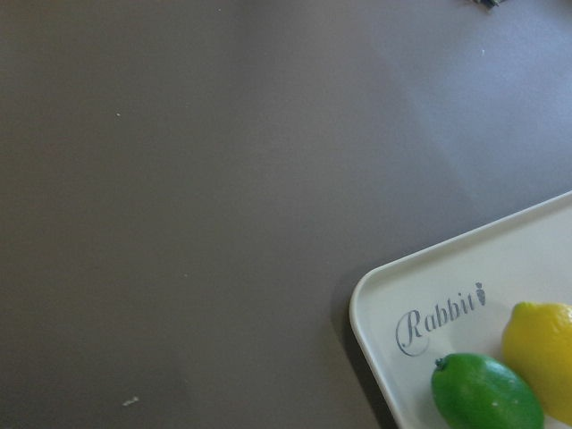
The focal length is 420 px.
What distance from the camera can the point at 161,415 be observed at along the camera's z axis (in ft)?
0.765

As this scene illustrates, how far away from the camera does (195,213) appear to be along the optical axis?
0.286m

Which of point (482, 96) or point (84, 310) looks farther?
point (482, 96)

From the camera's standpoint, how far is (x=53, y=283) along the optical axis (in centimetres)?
24.7

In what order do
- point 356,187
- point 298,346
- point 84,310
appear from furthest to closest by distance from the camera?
point 356,187
point 298,346
point 84,310

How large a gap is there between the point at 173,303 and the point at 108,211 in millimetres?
75

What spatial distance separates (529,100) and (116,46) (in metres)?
0.392

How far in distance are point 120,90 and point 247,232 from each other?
0.145 m

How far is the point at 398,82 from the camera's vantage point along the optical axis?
385 mm

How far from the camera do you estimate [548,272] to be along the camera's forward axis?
0.338m

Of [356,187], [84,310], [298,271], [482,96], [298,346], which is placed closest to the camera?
[84,310]

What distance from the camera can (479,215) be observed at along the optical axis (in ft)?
1.132

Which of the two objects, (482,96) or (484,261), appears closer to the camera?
(484,261)

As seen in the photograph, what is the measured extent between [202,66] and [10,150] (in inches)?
6.03

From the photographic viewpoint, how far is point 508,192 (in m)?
0.363

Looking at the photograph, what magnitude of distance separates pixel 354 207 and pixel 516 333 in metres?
0.137

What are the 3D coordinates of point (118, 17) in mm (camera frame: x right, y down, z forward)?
(-137, -163, 339)

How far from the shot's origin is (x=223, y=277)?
0.273 meters

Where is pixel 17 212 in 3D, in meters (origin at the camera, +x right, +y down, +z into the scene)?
(-0.168, -0.003, 0.258)

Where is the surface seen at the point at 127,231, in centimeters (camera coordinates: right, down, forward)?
(-10.3, 0.9, 27.0)

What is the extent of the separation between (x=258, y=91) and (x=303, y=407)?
0.239 metres

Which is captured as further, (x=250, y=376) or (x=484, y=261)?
(x=484, y=261)

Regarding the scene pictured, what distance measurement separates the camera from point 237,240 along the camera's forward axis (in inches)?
11.25
